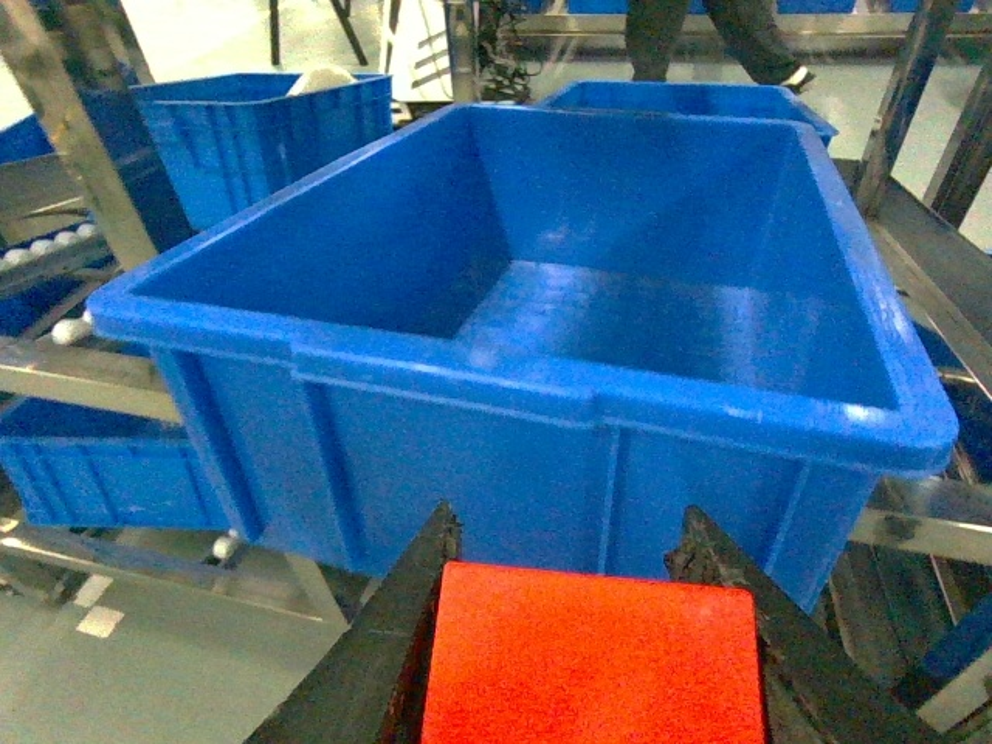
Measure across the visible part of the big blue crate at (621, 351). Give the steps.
Actual size ~ 34.0 cm
Endpoints: (91, 309), (936, 376)
Apparent size = sqrt((936 - 91)**2 + (376 - 309)**2) = 848 px
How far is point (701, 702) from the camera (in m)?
0.07
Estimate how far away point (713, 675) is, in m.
0.07
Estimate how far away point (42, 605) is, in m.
1.11
